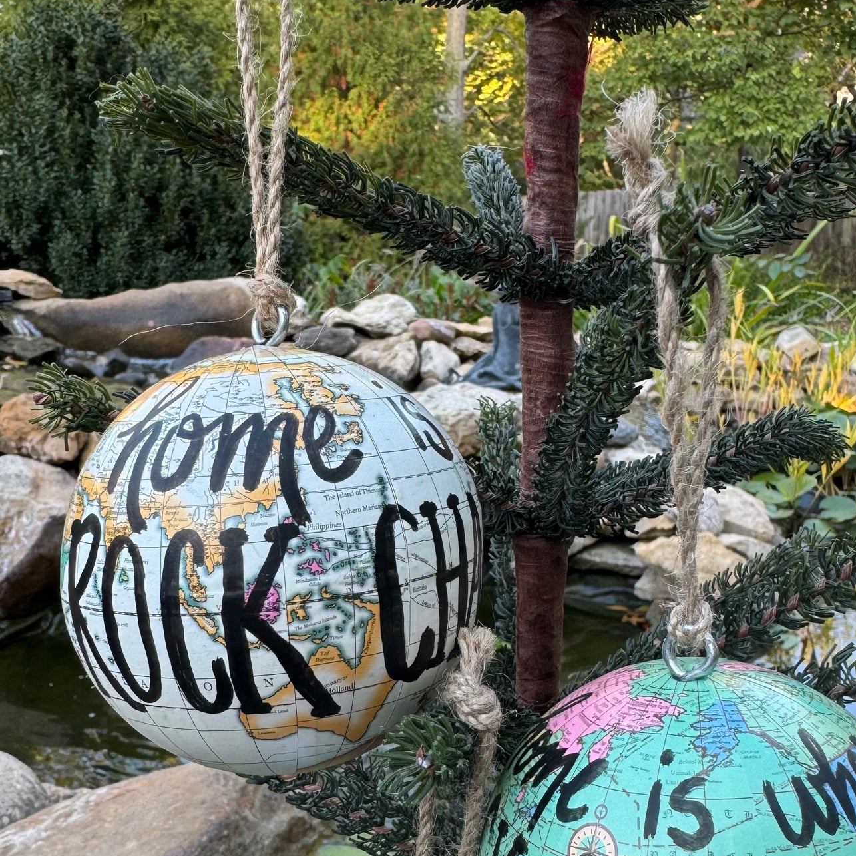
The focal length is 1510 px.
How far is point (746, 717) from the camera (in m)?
0.244
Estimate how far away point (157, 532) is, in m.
0.264
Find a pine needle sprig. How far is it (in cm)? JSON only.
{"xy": [340, 189], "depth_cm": 28.6}
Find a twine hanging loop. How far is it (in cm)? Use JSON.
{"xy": [678, 373], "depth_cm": 23.9}
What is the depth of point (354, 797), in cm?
35.0
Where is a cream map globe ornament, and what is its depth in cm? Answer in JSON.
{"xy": [271, 561], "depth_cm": 26.0}
